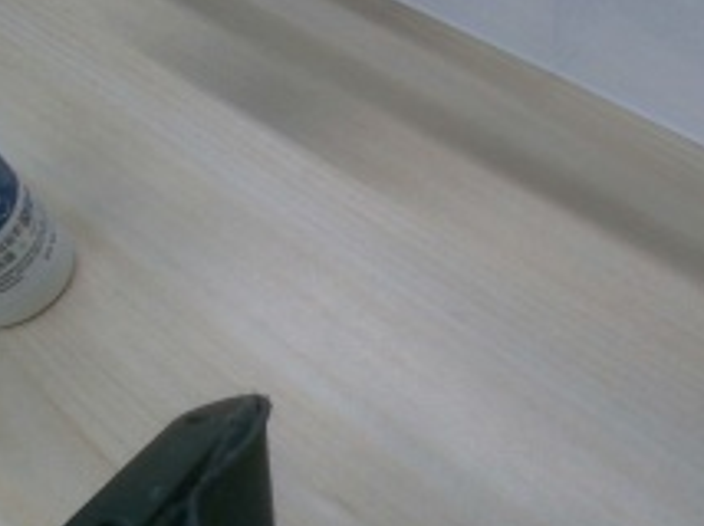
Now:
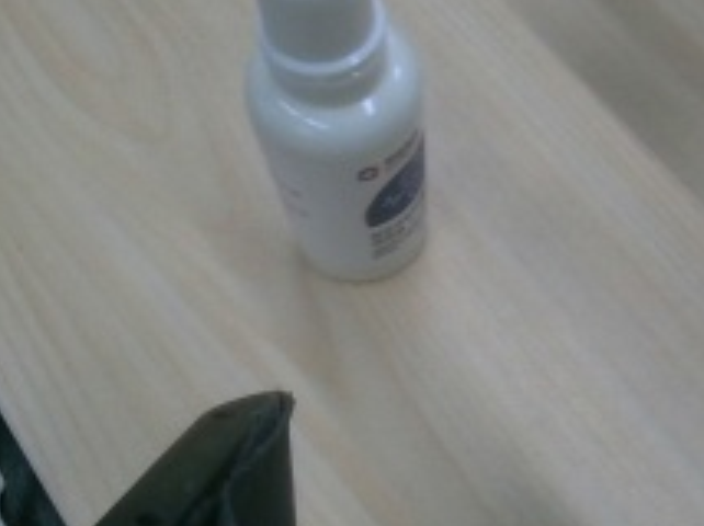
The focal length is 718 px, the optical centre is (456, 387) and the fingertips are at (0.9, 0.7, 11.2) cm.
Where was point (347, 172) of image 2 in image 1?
out of view
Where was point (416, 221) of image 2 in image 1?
[32, 247]
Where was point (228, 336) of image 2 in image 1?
out of view
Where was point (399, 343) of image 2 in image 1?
[63, 379]
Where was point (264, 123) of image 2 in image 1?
out of view
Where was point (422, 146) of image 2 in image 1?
out of view
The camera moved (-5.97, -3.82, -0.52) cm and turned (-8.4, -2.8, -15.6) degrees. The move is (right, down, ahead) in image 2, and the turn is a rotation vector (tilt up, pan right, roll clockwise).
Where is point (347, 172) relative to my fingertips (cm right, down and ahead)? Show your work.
Same point in image 1: out of view, so can't triangulate
Depth by eye ≈ 12.3 cm
Right of the camera = (x - centre x) · depth / focal length = (347 - 456) · 12.3 / 718 = -1.9 cm
Down from the camera = (y - centre y) · depth / focal length = (172 - 387) · 12.3 / 718 = -3.7 cm
From the fingertips = (right, down, depth) - fingertips = (-1.9, -3.7, 12.3) - (0.9, 0.7, 11.2) = (-2.8, -4.4, 1.1) cm
Between the fingers? no
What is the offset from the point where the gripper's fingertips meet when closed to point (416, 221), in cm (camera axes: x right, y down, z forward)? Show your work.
Same point in image 1: (32, 247)
Lens distortion: small
Corrected for the turn = (32, 247) rotated by (8.4, 2.8, 15.6) degrees = (126, 31)
Parallax in x = 126 - 416 = -290 px
Pixels from centre = 126 - 456 = -330 px
Depth = (focal length · move right - pixels from centre · move ahead) / parallax = (718 · (-5.97) - (-330) · (-0.52)) / (-290) = (-4286.46 - 171.6) / (-290) = -4458.06 / (-290) = 15.4 cm
Right of the camera = (x - centre x) · depth / focal length = (416 - 456) · 15.4 / 718 = -0.9 cm
Down from the camera = (y - centre y) · depth / focal length = (221 - 387) · 15.4 / 718 = -3.6 cm
From the fingertips = (right, down, depth) - fingertips = (-0.9, -3.6, 15.4) - (0.9, 0.7, 11.2) = (-1.8, -4.3, 4.2) cm
Between the fingers? no
